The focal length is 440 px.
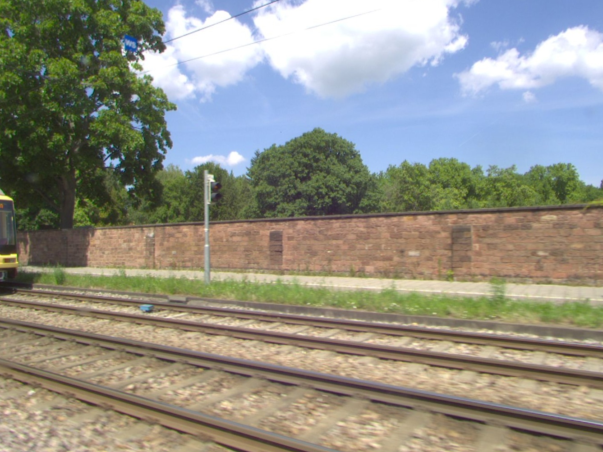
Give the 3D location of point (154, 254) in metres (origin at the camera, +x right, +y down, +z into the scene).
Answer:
(-6.88, 1.32, 20.90)

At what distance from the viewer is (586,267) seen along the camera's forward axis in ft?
38.2

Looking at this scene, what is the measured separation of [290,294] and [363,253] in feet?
17.6

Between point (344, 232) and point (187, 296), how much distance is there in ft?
20.9

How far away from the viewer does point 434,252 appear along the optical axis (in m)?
13.8

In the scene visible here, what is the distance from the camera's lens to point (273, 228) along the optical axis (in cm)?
1720

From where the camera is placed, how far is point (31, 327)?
7.95 metres

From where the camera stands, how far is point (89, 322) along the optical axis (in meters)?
8.86

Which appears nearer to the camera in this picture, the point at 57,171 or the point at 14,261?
the point at 14,261

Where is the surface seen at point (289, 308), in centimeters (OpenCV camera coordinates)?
(-26, 173, 953)

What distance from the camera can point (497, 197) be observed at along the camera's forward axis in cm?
6461

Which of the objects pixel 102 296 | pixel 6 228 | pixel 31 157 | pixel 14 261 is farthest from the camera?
pixel 31 157

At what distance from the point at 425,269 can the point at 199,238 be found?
33.1 ft

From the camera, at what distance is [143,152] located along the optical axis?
25.7 metres

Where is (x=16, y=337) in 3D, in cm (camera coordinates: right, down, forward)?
(-487, 183, 756)

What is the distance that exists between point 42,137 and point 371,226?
1630 centimetres

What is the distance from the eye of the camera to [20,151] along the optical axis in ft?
70.5

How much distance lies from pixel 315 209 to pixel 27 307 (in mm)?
57670

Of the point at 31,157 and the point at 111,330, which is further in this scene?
the point at 31,157

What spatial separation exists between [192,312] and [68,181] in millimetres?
18746

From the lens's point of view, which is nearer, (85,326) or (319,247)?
(85,326)

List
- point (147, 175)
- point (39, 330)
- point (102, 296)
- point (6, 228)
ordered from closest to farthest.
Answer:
point (39, 330)
point (102, 296)
point (6, 228)
point (147, 175)

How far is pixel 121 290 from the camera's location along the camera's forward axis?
42.5 feet
